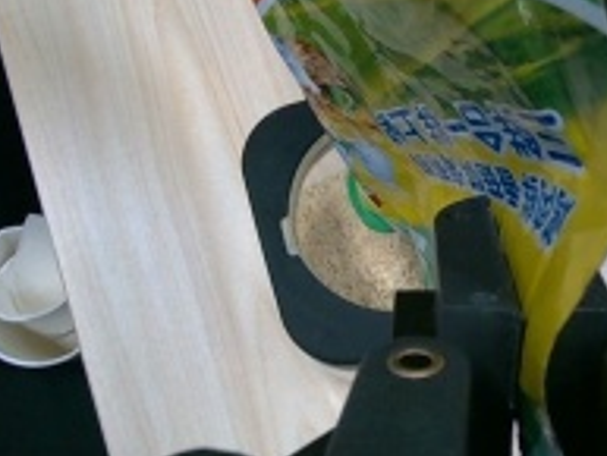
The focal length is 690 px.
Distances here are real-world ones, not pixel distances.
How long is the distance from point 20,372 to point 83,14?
204 mm

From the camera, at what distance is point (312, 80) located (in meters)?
0.123

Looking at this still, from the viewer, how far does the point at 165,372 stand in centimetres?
26.0

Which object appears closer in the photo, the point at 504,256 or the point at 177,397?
the point at 504,256

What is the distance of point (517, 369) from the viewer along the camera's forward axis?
0.082 m

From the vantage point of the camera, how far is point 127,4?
1.004 ft

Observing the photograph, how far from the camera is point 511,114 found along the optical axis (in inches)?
3.01

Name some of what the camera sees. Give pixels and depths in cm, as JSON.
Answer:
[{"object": "small white cup", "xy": [20, 290], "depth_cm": 43.3}]

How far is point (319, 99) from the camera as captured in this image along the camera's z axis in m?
0.129

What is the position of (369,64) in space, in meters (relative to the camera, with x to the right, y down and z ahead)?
(0.009, -0.023, 0.094)

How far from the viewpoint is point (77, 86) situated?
0.297 m

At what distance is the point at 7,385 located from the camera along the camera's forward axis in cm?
39.7

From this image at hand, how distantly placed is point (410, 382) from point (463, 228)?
31mm

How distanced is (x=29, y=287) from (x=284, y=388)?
23.5 centimetres

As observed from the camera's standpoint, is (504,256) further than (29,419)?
No

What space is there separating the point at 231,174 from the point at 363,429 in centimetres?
22.0

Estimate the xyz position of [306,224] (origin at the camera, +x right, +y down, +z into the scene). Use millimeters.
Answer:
(2, -1, 185)
